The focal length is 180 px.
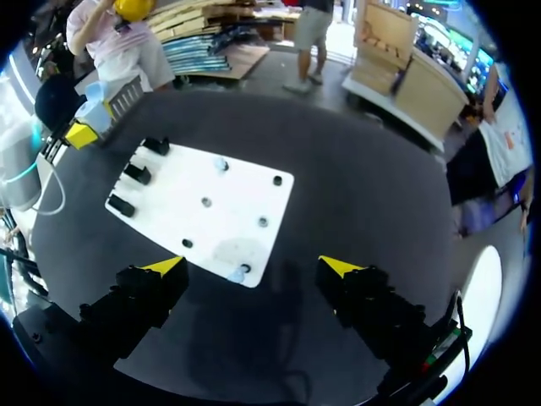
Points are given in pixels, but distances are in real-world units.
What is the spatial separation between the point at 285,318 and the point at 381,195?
0.725 feet

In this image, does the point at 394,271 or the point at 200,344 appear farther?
the point at 394,271

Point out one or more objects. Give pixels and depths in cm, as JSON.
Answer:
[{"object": "light blue earbud", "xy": [238, 273], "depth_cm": 19.1}]

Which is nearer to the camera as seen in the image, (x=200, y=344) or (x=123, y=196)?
(x=200, y=344)

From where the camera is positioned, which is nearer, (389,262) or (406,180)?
(389,262)

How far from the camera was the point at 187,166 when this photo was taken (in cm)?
26.2

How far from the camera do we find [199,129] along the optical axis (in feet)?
0.988

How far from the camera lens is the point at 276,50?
187.8 centimetres

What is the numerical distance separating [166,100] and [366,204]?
0.485 m

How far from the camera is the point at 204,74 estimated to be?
1.469 meters

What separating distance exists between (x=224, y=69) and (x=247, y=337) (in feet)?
6.474

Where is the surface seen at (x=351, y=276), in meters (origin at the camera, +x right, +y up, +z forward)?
(0.044, -0.039, 0.074)

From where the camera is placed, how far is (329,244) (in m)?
0.210

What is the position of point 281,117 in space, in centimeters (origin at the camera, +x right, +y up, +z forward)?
(3.9, 14.5, 30.3)

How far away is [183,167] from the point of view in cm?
26.2

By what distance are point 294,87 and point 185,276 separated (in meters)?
1.708

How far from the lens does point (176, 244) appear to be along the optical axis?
0.216 meters

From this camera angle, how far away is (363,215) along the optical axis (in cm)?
22.1
